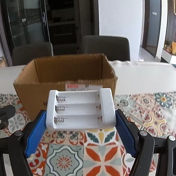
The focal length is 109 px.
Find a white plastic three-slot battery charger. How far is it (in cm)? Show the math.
Position in the image: (80, 108)
Edge pixels: (46, 111), (114, 108)
Span in pixels = sqrt((114 - 46)**2 + (111 - 108)**2) = 68 px
True span ~ 7.4 cm
Depth = focal length * true span / span in pixels = 109 * 7.4 / 68 = 11.9 cm
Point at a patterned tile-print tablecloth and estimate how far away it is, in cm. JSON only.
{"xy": [101, 155], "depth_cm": 22.4}
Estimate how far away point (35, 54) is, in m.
0.70
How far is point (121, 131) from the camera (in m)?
0.09
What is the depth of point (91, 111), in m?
0.12
